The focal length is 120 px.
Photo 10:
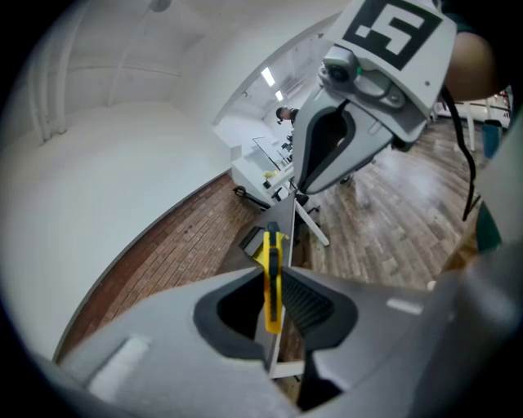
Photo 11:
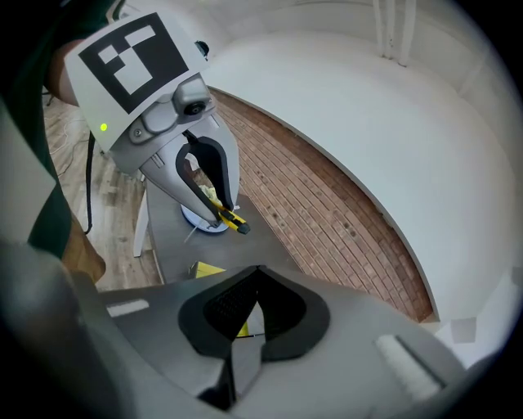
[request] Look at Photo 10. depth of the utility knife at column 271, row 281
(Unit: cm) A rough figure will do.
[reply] 11
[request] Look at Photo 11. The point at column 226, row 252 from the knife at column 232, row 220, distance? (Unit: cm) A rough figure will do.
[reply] 40
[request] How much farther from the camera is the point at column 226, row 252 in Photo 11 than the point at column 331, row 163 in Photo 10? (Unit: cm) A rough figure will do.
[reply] 38
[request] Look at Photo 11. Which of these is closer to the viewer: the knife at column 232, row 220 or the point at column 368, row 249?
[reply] knife at column 232, row 220
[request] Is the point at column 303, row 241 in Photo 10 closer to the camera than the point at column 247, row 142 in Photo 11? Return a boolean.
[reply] False
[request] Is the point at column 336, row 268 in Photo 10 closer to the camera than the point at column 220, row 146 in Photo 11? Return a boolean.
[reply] False
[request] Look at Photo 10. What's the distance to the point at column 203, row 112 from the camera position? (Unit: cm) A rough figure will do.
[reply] 151
